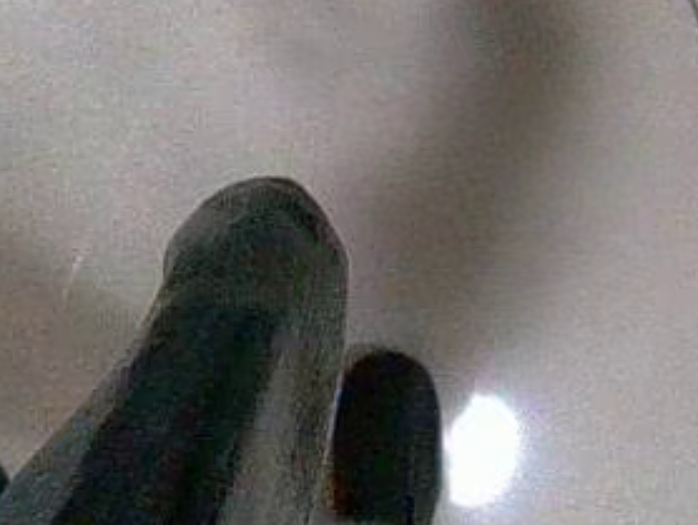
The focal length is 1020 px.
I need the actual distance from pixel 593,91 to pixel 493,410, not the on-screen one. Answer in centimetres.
Around 21.8cm

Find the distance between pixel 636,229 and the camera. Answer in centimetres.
Around 64.1cm

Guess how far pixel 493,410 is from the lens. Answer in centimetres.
Around 66.2cm

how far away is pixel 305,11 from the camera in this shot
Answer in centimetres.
Around 66.4cm

